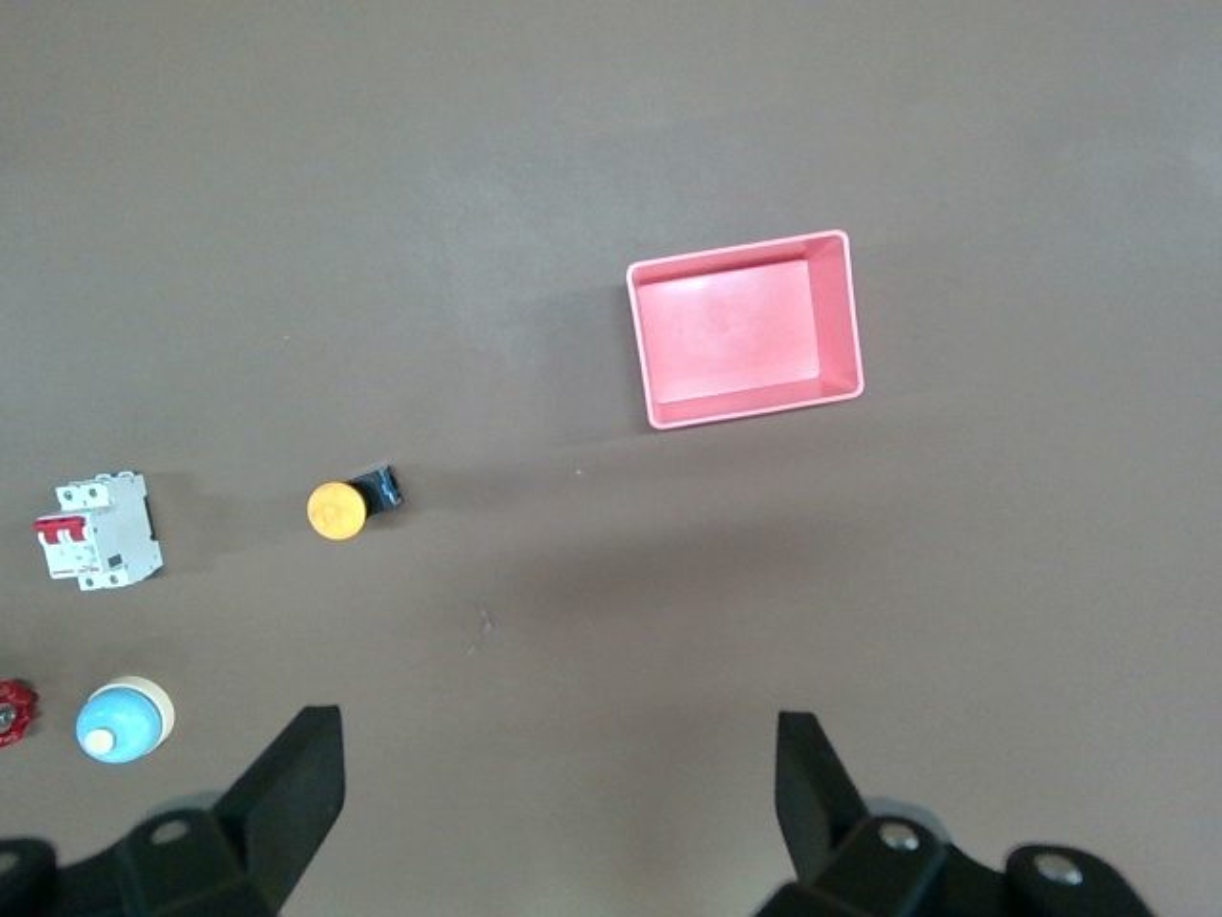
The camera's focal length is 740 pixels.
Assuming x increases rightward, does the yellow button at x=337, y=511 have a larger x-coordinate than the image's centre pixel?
no
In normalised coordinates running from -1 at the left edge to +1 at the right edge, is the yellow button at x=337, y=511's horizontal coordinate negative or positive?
negative
